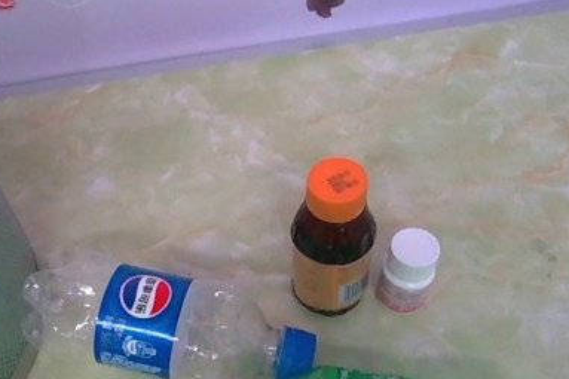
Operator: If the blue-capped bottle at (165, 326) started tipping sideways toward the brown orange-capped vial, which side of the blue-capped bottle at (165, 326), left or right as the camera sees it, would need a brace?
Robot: right
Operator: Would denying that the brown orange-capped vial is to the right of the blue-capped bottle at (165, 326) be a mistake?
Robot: yes
